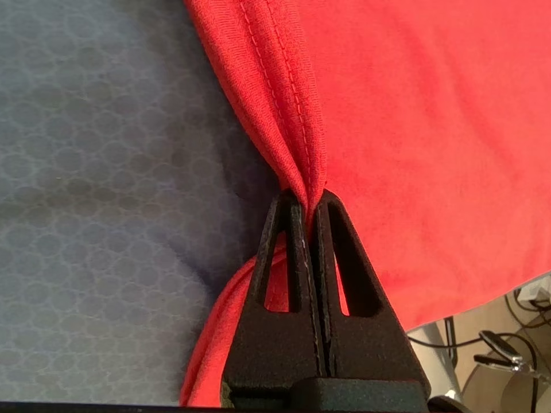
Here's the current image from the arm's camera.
Q1. What is the distance between the camera and the spot at pixel 195,62 (centimeters)? Number only.
A1. 12.0

Q2. Find the real distance, not the image one, between the spot at pixel 96,136 and the spot at pixel 354,23. Use centimeters. Number only.
A2. 10.5

Q3. 23 centimeters — is the spot at pixel 57,90 closer than that to the camera? (Y/N)
A3. Y.

Q4. camera to the spot at pixel 39,185 distance pls
Use centimeters. Number only.
A4. 10.7

Q5. I'm trying to figure out if the spot at pixel 354,23 or the spot at pixel 454,254 is closer to the camera. Which?
A5. spot at pixel 354,23

Q6. Please compare the spot at pixel 96,136 and the spot at pixel 424,151 and say which is nearer to the camera.
A6. spot at pixel 96,136

Q7. how far is the spot at pixel 424,151 from the spot at pixel 195,62 in real life
Use centimeters. Number only.
A7. 11.1

